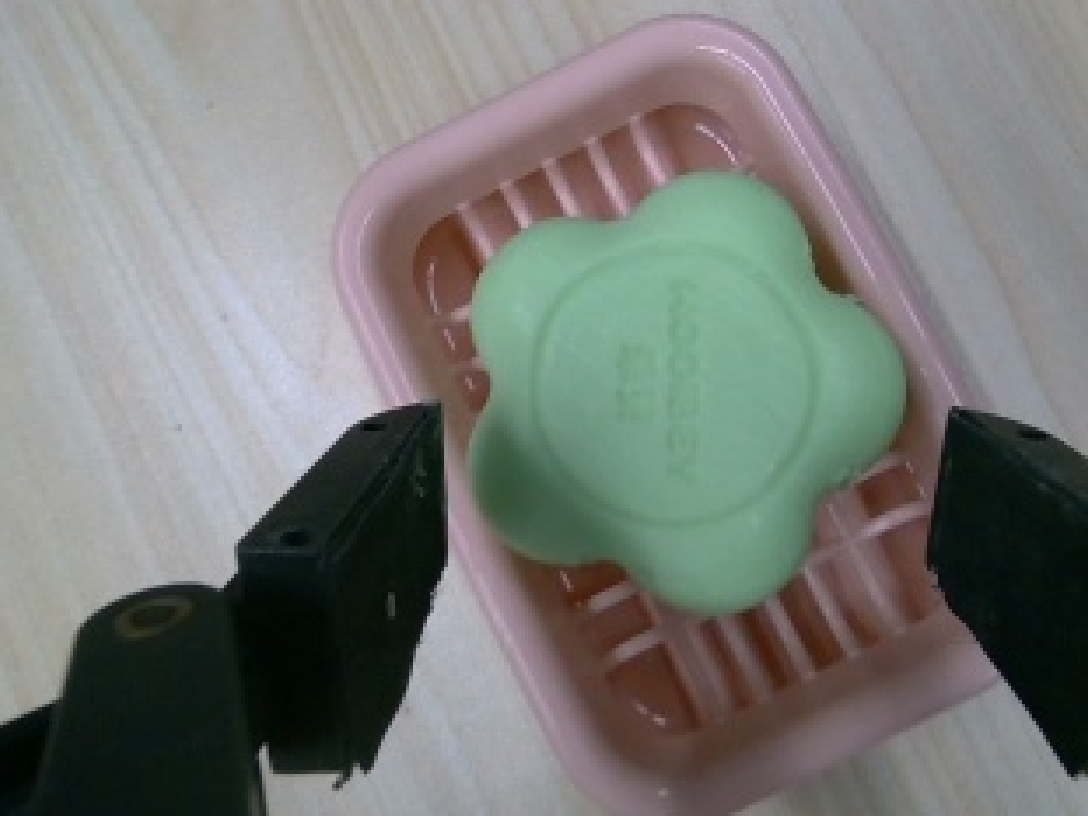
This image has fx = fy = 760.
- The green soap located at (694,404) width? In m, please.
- 0.060 m
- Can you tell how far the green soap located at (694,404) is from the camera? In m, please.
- 0.103 m
